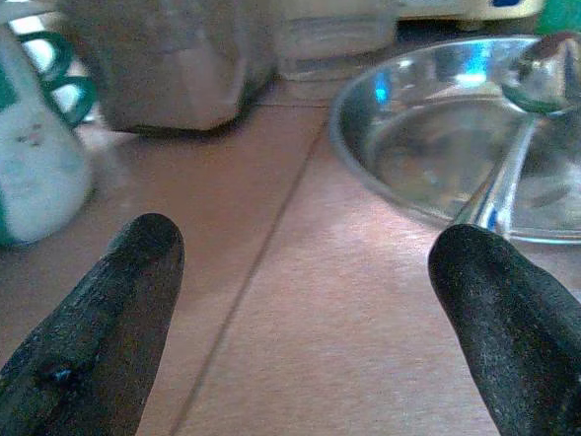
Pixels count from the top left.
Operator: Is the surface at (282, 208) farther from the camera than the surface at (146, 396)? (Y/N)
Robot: Y
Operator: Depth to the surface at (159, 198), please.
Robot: approx. 22.7 centimeters
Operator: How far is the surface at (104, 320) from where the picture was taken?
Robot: approx. 6.3 centimeters
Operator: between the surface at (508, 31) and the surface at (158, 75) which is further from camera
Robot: the surface at (508, 31)
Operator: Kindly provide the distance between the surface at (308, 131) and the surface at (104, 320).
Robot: approx. 20.2 centimeters
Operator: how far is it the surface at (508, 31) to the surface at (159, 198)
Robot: approx. 26.6 centimeters
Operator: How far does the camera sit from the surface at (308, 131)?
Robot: approx. 24.8 centimeters
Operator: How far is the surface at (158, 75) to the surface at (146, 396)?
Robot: approx. 19.2 centimeters
